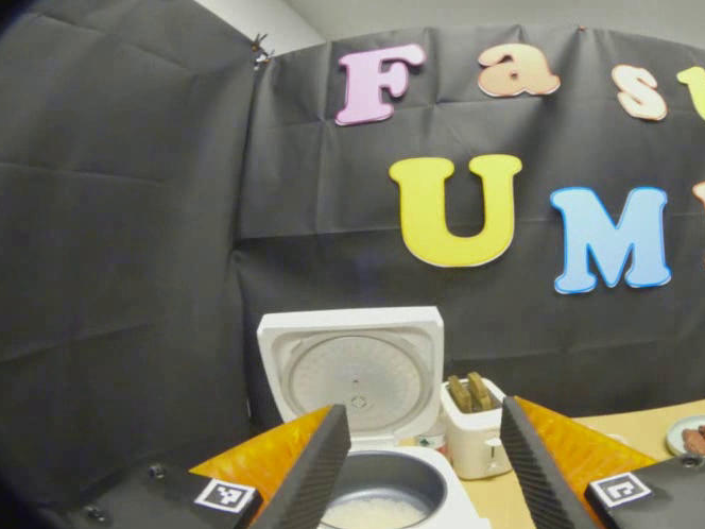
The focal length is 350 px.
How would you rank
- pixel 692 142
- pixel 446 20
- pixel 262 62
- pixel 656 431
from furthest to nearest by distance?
pixel 446 20 → pixel 262 62 → pixel 692 142 → pixel 656 431

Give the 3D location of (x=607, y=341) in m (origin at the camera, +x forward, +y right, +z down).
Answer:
(0.717, 0.689, 0.252)

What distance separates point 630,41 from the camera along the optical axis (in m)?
0.629

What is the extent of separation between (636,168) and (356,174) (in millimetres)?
835

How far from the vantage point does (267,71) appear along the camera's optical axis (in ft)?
3.704

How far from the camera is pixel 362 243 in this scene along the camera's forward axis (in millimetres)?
952

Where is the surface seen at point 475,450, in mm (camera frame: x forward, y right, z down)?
(508, 206, 395)

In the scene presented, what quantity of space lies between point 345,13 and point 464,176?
8.013 feet

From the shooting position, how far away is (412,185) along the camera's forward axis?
0.900 metres

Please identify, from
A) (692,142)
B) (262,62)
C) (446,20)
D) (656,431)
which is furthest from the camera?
(446,20)

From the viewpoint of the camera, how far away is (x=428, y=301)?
89.1cm

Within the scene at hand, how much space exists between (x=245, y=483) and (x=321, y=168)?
39.87 inches

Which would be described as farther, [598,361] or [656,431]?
[598,361]

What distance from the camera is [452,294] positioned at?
2.847 ft

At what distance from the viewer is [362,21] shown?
2.159 meters

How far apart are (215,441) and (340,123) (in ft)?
3.879

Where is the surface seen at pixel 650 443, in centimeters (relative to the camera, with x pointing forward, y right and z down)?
(41.4, 60.6, 45.8)

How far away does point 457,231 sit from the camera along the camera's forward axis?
2.851 ft

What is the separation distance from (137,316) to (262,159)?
68.1cm

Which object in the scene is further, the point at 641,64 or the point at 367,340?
the point at 641,64

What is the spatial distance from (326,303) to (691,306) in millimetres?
1106

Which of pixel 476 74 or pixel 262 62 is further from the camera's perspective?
pixel 262 62

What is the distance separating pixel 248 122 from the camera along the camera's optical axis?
1.115 meters
